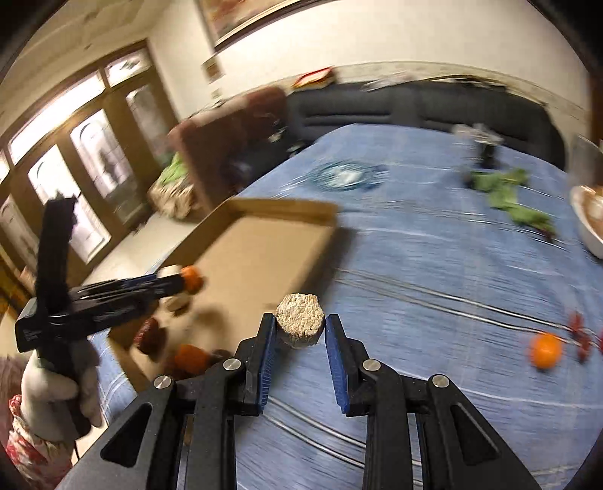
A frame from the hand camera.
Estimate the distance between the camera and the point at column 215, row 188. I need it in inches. 59.5 in
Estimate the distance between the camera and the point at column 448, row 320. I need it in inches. 7.0 in
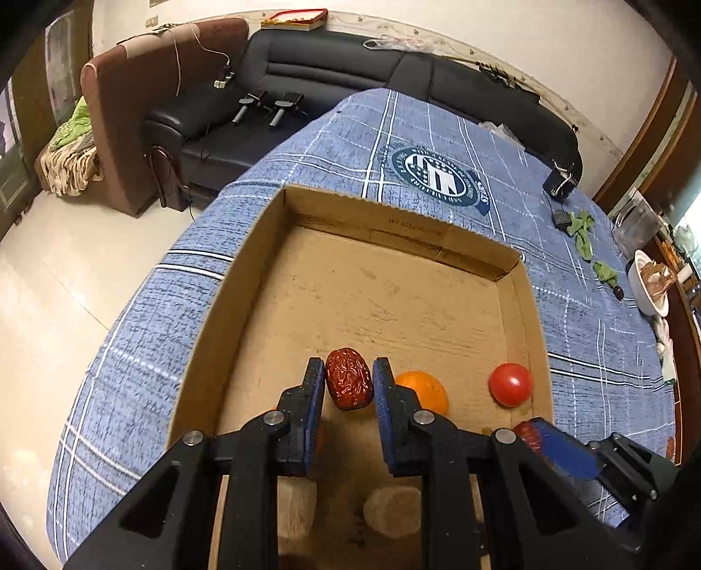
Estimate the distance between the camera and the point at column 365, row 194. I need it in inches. 9.4 in
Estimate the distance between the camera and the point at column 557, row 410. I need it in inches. 6.6 in
